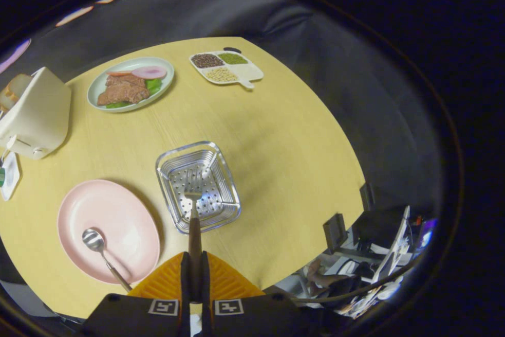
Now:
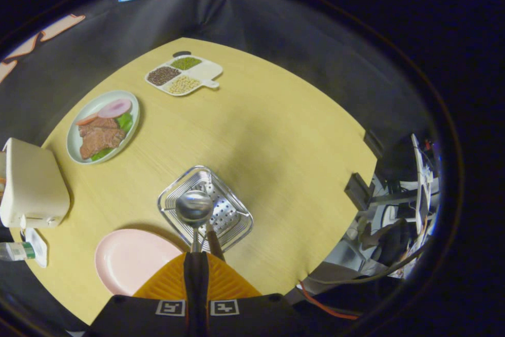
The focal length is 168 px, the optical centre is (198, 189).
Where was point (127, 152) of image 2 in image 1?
[142, 112]
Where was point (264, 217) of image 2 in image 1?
[242, 219]
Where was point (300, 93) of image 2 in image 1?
[322, 123]
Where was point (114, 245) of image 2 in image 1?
[88, 193]
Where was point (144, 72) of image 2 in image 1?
[191, 53]
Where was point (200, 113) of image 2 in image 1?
[225, 104]
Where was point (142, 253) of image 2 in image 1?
[108, 212]
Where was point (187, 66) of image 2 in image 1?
[233, 61]
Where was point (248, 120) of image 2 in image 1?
[265, 126]
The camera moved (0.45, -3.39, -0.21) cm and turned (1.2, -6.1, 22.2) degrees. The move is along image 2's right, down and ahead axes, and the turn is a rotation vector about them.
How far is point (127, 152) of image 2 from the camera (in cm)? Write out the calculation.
In image 1: (142, 112)
Lens distortion: too large to triangulate
Estimated depth ≈ 31.5 cm
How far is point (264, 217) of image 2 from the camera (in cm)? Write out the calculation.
In image 1: (242, 219)
Lens distortion: too large to triangulate
Estimated depth ≈ 27.4 cm
